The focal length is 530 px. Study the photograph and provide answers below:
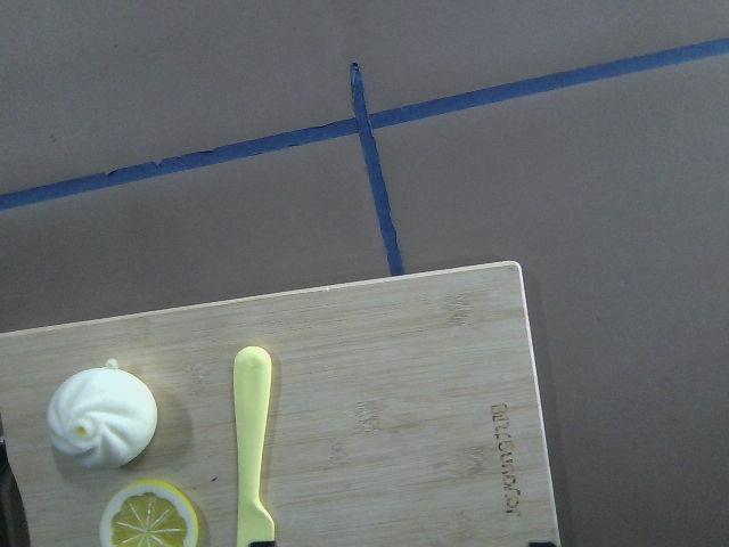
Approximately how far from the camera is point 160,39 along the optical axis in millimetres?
341

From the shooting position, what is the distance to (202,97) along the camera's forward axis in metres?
0.341

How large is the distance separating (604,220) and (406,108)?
0.147 metres

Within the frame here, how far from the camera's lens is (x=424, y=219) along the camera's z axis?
1.122ft

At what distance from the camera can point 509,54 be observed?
0.342 m

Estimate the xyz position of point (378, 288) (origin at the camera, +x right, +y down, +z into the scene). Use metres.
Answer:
(0.008, 0.008, 0.328)

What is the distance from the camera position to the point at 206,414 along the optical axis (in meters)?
0.327

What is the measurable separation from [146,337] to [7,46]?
0.211 meters

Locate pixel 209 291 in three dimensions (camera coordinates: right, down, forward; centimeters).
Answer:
(-10.1, 0.9, 34.1)

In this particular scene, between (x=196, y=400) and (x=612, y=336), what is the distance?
267 millimetres

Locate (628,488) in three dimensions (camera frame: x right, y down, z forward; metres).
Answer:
(0.171, 0.137, 0.343)

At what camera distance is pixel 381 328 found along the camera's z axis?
1.076 feet

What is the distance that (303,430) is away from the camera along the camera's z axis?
1.075ft

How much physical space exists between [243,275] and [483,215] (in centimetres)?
16.0

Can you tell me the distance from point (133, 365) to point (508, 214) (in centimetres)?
25.4

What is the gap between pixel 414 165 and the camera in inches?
13.47

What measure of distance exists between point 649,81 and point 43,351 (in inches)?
16.55

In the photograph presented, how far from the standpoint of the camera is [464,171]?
34.2cm
